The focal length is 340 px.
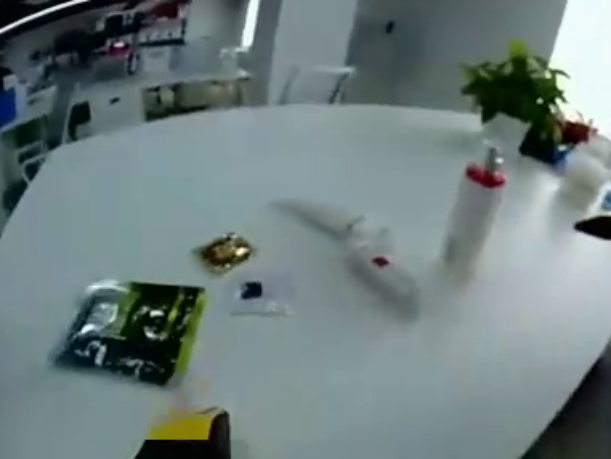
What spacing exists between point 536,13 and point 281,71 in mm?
2065

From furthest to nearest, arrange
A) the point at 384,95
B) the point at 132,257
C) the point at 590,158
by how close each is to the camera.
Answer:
the point at 384,95 → the point at 590,158 → the point at 132,257

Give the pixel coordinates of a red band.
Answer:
(380, 264)

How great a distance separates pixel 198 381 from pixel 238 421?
51mm

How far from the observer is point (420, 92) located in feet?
9.27

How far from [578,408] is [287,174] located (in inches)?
22.35

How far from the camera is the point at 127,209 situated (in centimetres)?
50.1

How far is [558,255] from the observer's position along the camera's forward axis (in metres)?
0.42

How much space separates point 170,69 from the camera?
2.65 m

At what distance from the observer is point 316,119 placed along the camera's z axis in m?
1.02

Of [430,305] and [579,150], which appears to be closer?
[430,305]

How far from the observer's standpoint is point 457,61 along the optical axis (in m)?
2.42

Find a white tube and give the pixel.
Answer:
(326,215)

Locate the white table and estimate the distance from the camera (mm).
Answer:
[347,405], 235 mm

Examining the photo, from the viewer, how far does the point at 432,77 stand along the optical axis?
268.5 cm

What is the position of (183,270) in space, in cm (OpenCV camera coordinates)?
(-14.4, 4.2, 37.6)

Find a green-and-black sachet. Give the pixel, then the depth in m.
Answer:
[133, 329], 0.292 m

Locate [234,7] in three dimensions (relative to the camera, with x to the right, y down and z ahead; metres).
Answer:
(-1.584, -3.903, 5.070)

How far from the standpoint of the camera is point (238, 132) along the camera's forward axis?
85.9 centimetres

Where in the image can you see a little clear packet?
(258,294)

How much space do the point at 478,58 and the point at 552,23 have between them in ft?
2.31

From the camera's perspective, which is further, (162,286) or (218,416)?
(162,286)

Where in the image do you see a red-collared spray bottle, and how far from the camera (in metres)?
(472, 211), 0.336 metres
